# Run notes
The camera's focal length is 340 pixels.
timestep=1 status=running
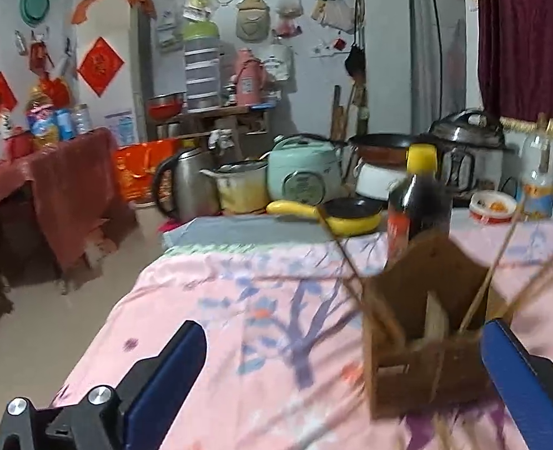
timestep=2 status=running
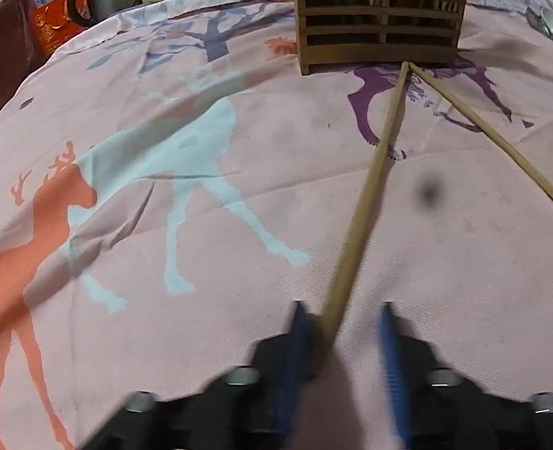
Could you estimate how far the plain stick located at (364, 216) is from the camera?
Approximately 6.1 inches.
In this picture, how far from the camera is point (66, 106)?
It's 11.5 inches away.
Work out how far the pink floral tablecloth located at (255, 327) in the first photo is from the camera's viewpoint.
Around 19.8 inches.
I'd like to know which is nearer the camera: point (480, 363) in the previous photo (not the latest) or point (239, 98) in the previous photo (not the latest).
It looks like point (480, 363) in the previous photo (not the latest) is nearer.
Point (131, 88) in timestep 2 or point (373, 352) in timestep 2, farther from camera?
Point (131, 88) in timestep 2, it's more distant.
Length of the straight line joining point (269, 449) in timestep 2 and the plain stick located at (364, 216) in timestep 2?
They're about 4.4 inches apart.
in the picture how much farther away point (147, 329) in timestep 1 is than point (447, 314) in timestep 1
Something like 7.6 inches.
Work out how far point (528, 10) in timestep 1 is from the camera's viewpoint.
Approximately 25.4 inches.
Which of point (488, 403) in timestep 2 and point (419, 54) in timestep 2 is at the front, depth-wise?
I'd say point (488, 403) in timestep 2.
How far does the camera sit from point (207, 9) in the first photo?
It's 85.3 inches away.
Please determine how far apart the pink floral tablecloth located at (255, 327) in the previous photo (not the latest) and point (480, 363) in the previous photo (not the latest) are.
My estimate is 12.7 inches.
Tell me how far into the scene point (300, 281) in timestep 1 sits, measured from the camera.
23.8 inches.
